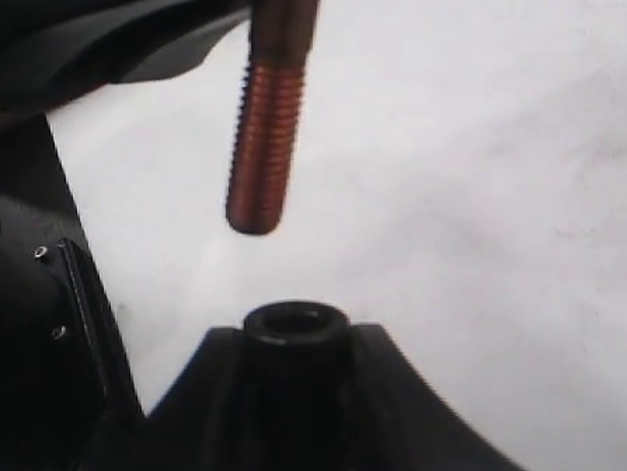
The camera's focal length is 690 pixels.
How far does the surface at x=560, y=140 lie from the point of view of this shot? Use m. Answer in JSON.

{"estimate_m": 0.312}

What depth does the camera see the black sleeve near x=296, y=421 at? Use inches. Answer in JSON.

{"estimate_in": 4.3}

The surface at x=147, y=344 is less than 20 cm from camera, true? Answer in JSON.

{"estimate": false}

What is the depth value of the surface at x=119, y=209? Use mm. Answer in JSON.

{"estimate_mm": 431}

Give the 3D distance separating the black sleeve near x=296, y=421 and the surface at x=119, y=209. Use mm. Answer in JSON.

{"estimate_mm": 347}

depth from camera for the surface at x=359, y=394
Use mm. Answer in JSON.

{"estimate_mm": 102}

